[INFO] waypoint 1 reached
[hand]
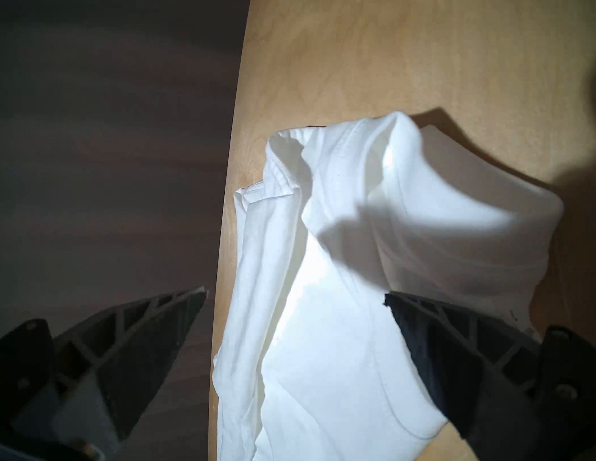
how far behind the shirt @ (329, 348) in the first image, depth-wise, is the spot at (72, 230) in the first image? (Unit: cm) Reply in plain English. From the camera, the spot at (72, 230) in the first image is more distant than the shirt @ (329, 348) in the first image by 48.6 cm.
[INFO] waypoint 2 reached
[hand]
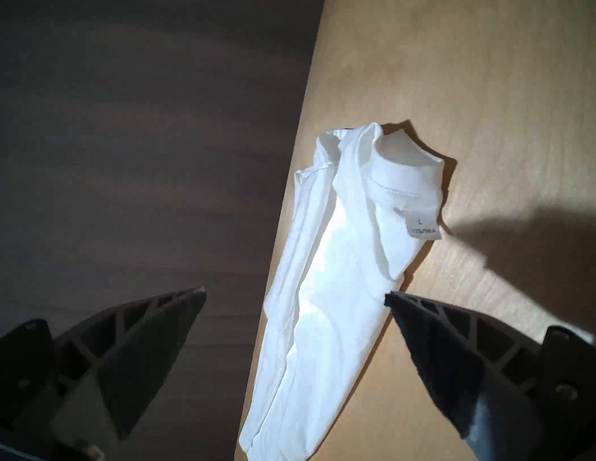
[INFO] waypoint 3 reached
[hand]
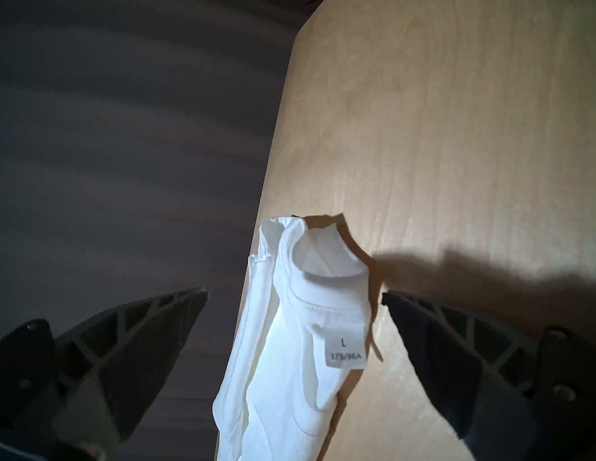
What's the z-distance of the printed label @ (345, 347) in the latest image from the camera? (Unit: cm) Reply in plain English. From the lens, the printed label @ (345, 347) in the latest image is about 14.4 cm away.
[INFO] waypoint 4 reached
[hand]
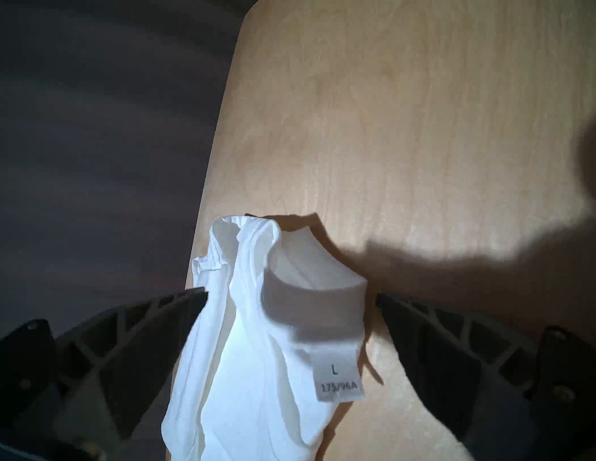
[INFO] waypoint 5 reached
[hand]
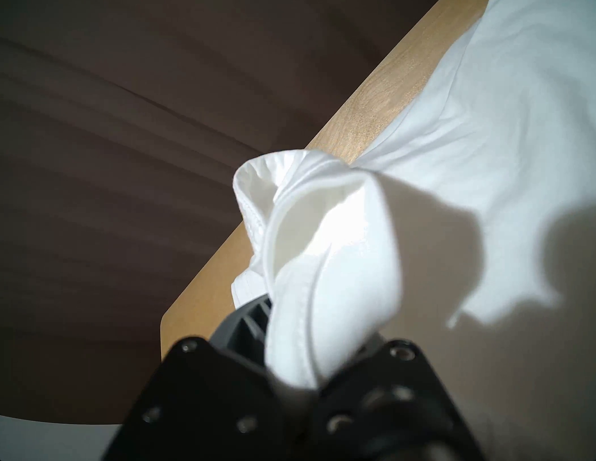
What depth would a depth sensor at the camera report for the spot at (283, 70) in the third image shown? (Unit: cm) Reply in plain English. Seen from the camera, the spot at (283, 70) in the third image shown lies at a depth of 85.2 cm.
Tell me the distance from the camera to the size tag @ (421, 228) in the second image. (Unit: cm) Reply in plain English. In camera coordinates, the size tag @ (421, 228) in the second image has a depth of 17.0 cm.
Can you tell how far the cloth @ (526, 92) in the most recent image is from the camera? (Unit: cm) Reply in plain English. The z-distance from the camera to the cloth @ (526, 92) in the most recent image is 12.9 cm.
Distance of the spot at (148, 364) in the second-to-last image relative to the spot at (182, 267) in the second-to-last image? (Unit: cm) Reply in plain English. The segment joining the spot at (182, 267) in the second-to-last image and the spot at (148, 364) in the second-to-last image has a length of 86.6 cm.
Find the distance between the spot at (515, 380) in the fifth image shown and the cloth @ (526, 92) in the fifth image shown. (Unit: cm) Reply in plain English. A string stretched from the spot at (515, 380) in the fifth image shown to the cloth @ (526, 92) in the fifth image shown would measure 15.1 cm.
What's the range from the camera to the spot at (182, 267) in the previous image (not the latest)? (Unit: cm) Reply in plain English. The spot at (182, 267) in the previous image (not the latest) lies at roughly 87.3 cm from the camera.
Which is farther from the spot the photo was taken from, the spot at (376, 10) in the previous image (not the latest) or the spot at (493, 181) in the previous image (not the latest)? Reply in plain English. As for the spot at (376, 10) in the previous image (not the latest) and the spot at (493, 181) in the previous image (not the latest), the farther away is the spot at (376, 10) in the previous image (not the latest).
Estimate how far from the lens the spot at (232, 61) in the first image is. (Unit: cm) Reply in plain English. Seen from the camera, the spot at (232, 61) in the first image lies at a depth of 71.3 cm.
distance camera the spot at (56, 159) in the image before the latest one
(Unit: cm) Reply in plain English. The photo places the spot at (56, 159) in the image before the latest one at a depth of 61.3 cm.
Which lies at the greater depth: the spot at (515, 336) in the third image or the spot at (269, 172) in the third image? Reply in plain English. Between the spot at (515, 336) in the third image and the spot at (269, 172) in the third image, the one lying at greater depth is the spot at (269, 172) in the third image.
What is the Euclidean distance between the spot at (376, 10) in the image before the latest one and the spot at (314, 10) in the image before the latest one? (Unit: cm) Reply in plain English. The spot at (314, 10) in the image before the latest one lies at a distance from the spot at (376, 10) in the image before the latest one of about 7.8 cm.
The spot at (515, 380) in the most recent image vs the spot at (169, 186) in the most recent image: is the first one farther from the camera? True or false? false
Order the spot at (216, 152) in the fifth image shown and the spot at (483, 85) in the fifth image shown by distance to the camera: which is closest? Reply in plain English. Of the spot at (483, 85) in the fifth image shown and the spot at (216, 152) in the fifth image shown, the one nearer the lens is the spot at (483, 85) in the fifth image shown.
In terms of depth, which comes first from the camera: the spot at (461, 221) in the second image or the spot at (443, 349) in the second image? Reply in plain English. From the camera's viewpoint, the closer of the spot at (461, 221) in the second image and the spot at (443, 349) in the second image is the spot at (443, 349) in the second image.
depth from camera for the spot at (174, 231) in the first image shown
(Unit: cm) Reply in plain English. The distance from the camera to the spot at (174, 231) in the first image shown comes out to 81.9 cm.
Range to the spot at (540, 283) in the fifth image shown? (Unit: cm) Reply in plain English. The photo places the spot at (540, 283) in the fifth image shown at a depth of 11.5 cm.
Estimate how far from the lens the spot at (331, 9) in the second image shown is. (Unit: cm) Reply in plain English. Along the camera's viewing axis, the spot at (331, 9) in the second image shown is 33.3 cm out.
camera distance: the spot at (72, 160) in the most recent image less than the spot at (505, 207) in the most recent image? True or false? false
